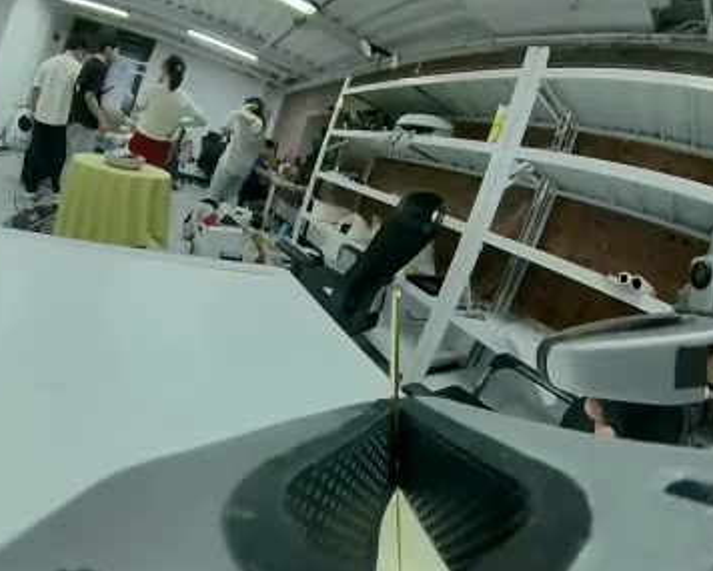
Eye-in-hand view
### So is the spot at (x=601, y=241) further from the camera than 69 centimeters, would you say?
yes

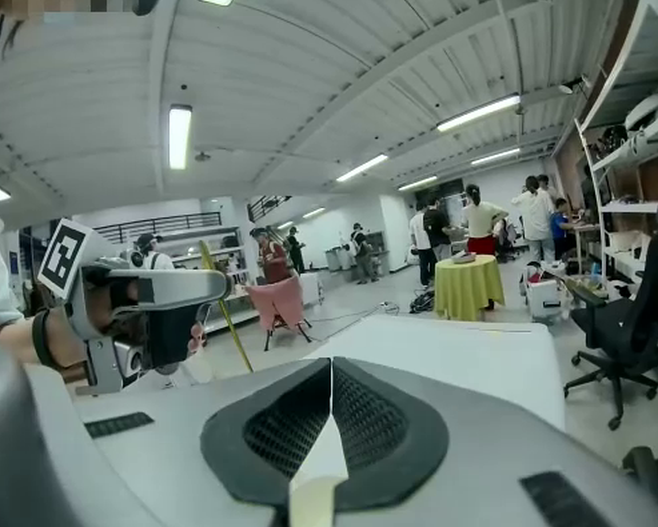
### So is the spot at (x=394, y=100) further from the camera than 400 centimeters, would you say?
no

